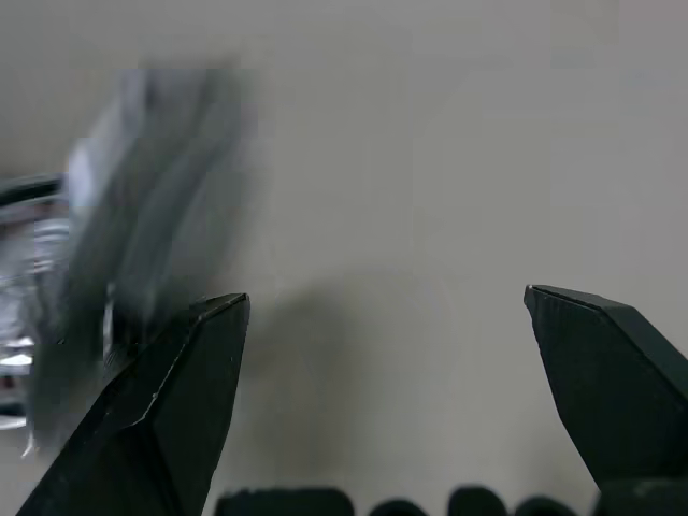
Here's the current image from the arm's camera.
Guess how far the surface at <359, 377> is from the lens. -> Approx. 12.4 cm.
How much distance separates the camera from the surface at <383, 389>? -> Approx. 12.4 cm.
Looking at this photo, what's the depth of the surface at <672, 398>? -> Approx. 6.2 cm.
